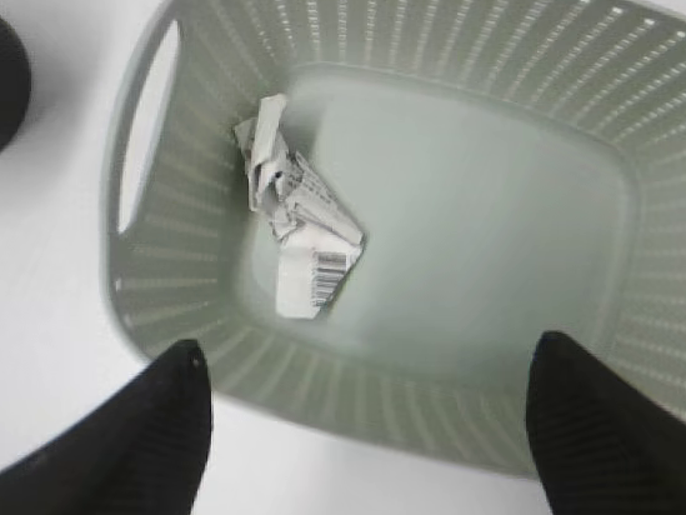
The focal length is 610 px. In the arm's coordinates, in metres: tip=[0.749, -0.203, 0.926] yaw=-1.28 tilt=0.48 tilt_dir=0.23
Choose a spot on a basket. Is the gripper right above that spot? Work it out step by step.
Basket: at (547, 153)
Where the gripper would land: (356, 334)
Gap right in the image ~ 0.084 m
Gap up in the image ~ 0.079 m
Image right, in the arm's axes = (cos(yaw), sin(yaw)) = (cos(-1.28), sin(-1.28)) = (0.287, -0.958)
Image up, in the arm's axes = (-sin(yaw), cos(yaw)) = (0.958, 0.287)
Move = gap right * image right + gap up * image up = 0.084 * (0.287, -0.958) + 0.079 * (0.958, 0.287) = (0.100, -0.058) m
New position = tip + move = (0.749, -0.203) + (0.100, -0.058) = (0.849, -0.261) m
Length of the move = sqrt(0.100**2 + (-0.058)**2) = 0.116 m
Lined up (within 0.02 m)? 0.116 >= 0.02, so no
